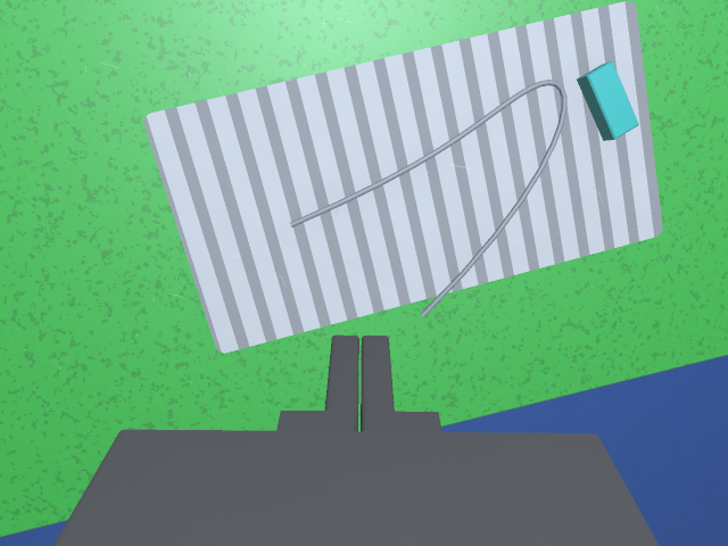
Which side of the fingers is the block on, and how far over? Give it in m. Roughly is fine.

0.20m to the right

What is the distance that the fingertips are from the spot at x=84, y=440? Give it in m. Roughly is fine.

0.38m

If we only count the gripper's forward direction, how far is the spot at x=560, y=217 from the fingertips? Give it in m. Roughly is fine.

0.29m

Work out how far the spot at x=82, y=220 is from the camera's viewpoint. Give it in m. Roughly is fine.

0.42m

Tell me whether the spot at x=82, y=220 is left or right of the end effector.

left

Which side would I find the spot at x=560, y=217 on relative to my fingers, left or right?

right

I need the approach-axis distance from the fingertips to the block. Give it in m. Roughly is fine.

0.30m

